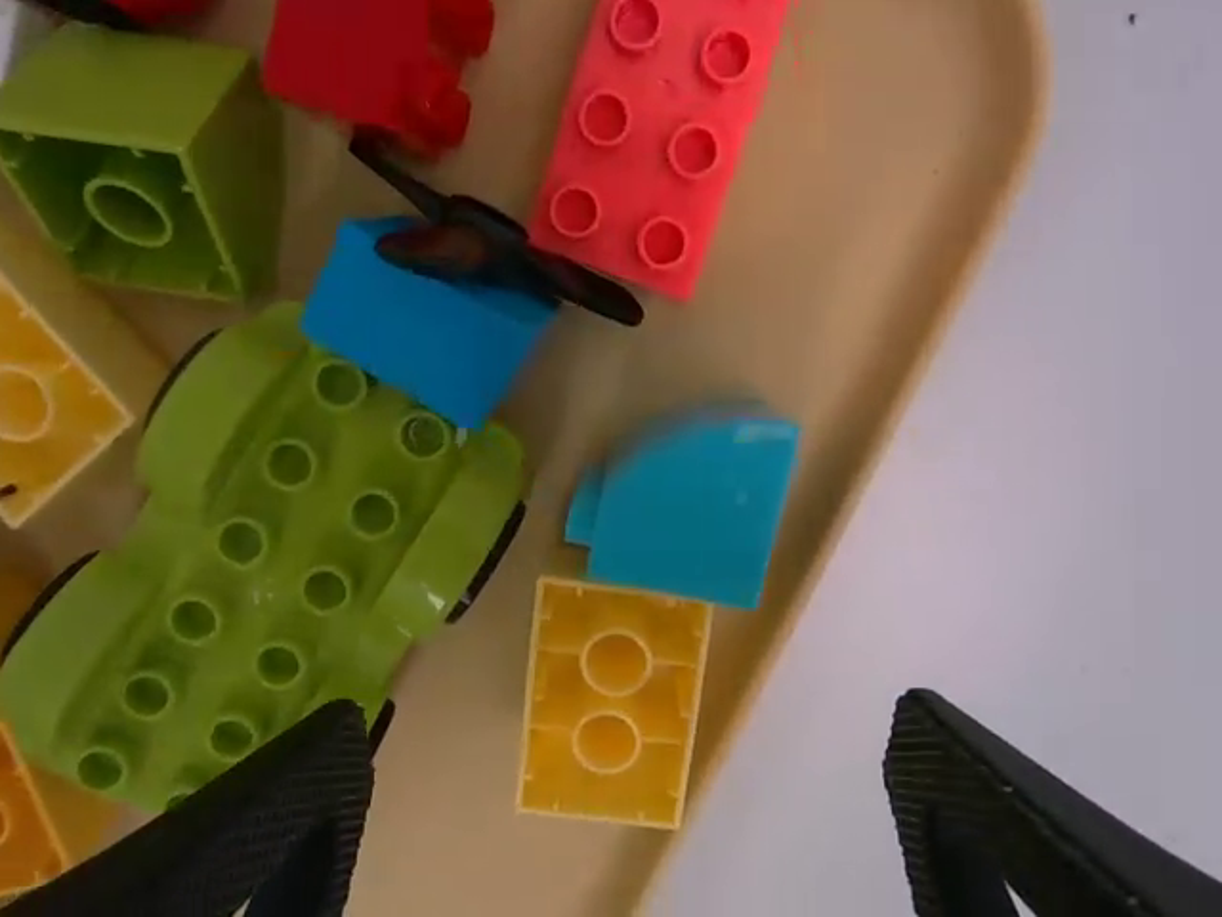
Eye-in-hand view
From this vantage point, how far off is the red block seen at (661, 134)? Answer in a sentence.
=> It's about 13.1 cm away.
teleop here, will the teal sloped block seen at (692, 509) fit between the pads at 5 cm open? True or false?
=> true
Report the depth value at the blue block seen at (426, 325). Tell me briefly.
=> Around 11.5 cm.
